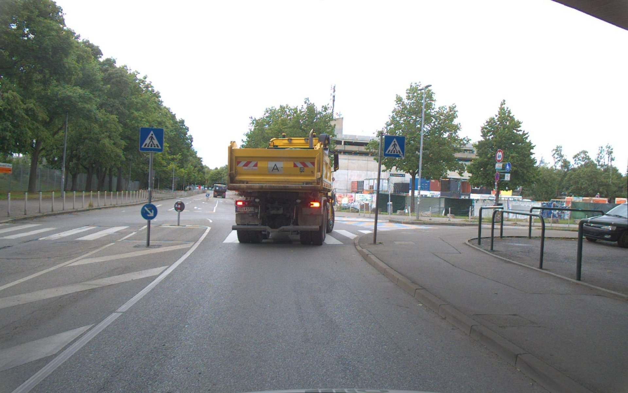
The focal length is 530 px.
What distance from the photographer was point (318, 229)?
13.9m

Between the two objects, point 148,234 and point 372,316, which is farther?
point 148,234

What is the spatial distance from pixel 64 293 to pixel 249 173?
705 cm

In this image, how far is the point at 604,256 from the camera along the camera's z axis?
13.4 m

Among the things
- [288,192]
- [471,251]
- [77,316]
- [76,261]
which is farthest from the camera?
[288,192]

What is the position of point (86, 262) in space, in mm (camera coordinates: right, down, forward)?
(-4583, 1303, 10413)

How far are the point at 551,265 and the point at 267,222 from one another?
7395 mm

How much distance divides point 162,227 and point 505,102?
126 feet

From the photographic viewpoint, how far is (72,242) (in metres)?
14.2

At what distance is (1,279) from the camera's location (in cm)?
815

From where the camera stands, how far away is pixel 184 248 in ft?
44.4

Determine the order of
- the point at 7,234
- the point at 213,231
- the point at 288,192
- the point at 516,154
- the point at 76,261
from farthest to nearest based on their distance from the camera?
the point at 516,154 → the point at 213,231 → the point at 7,234 → the point at 288,192 → the point at 76,261

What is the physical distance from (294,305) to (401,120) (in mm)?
43162

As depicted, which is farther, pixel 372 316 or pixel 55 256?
pixel 55 256

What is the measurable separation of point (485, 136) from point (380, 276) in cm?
4300

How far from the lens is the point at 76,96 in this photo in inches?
1467

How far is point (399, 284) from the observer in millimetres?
8545

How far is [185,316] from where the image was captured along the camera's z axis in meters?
6.33

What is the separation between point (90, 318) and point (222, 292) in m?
2.07

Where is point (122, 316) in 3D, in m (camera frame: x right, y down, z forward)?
(-2.32, 1.38, 6.23)

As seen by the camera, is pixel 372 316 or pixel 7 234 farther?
pixel 7 234

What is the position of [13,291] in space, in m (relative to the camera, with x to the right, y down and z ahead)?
(-4.25, 1.31, 7.35)

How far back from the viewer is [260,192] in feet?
47.6
